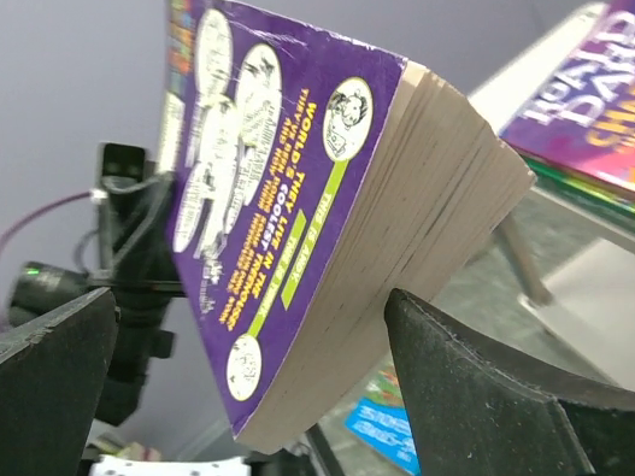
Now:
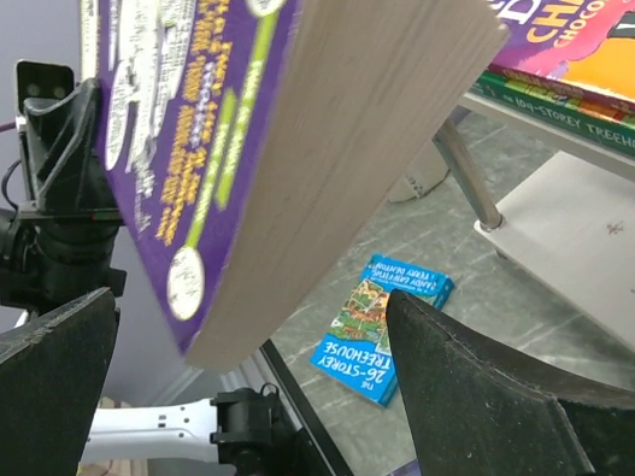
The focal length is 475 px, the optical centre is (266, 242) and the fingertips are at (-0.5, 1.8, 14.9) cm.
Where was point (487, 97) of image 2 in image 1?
[544, 188]
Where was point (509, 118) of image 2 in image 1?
[568, 211]
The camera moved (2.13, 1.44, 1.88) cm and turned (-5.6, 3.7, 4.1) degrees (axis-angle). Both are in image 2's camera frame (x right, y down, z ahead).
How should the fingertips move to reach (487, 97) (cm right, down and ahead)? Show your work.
Same point in image 1: (544, 188)
Lens distortion: small
Corrected for the turn = (544, 188) rotated by (5.6, -3.7, -4.1) degrees = (503, 125)
Shift in y = 125 - 97 = 28 px
Pixels from centre = 125 - 242 = -117 px
Depth = (focal length * move down - pixels from centre * move ahead) / shift = (475 * 1.44 - (-117) * 1.88) / 28 = (684 - (-219.96)) / 28 = 903.96 / 28 = 32.3 cm
Right of the camera ~ 15.2 cm
Down from the camera ~ -10.0 cm
Offset = (right, down, depth) - fingertips = (15.2, -10.0, 32.3) - (-0.5, 1.8, 14.9) = (15.7, -11.8, 17.4) cm
Between the fingers? no
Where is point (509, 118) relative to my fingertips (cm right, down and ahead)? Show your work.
Same point in image 1: (568, 211)
Lens distortion: small
Corrected for the turn = (568, 211) rotated by (5.6, -3.7, -4.1) degrees = (526, 146)
Shift in y = 146 - 118 = 28 px
Pixels from centre = 146 - 242 = -96 px
Depth = (focal length * move down - pixels from centre * move ahead) / shift = (475 * 1.44 - (-96) * 1.88) / 28 = (684 - (-180.48)) / 28 = 864.48 / 28 = 30.9 cm
Right of the camera = (x - centre x) * depth / focal length = (509 - 266) * 30.9 / 475 = 15.8 cm
Down from the camera = (y - centre y) * depth / focal length = (118 - 242) * 30.9 / 475 = -8.1 cm
Offset = (right, down, depth) - fingertips = (15.8, -8.1, 30.9) - (-0.5, 1.8, 14.9) = (16.3, -9.9, 16.0) cm
Between the fingers? no
